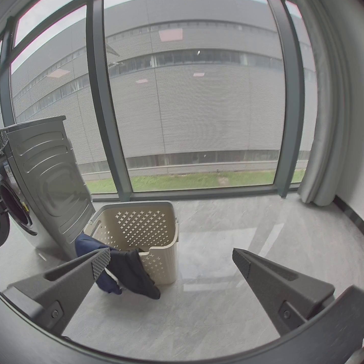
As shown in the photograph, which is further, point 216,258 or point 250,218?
point 250,218

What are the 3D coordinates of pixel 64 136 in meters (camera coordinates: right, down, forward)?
(-0.670, -0.266, 0.560)

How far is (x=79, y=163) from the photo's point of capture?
108.7 centimetres

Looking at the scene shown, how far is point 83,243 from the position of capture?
0.361 m

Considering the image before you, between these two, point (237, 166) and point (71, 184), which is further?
point (237, 166)

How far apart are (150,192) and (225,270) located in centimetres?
90.1

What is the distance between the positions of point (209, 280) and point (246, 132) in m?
1.081

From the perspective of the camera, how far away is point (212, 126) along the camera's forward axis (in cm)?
98.7

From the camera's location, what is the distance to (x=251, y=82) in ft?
2.675

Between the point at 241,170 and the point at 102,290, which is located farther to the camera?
the point at 241,170

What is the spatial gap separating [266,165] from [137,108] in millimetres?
1243

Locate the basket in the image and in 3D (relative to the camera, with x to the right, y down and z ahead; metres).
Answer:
(142, 228), at (-0.207, 0.247, 0.661)

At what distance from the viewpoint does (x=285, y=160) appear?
1.021 meters

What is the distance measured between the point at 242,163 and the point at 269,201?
1.402 feet

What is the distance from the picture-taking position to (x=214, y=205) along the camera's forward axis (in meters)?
1.105

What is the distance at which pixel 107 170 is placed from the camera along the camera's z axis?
1.125 metres

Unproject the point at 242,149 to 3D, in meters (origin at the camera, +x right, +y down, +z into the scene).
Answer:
(0.521, -0.280, 1.079)

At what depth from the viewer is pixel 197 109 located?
0.919 m
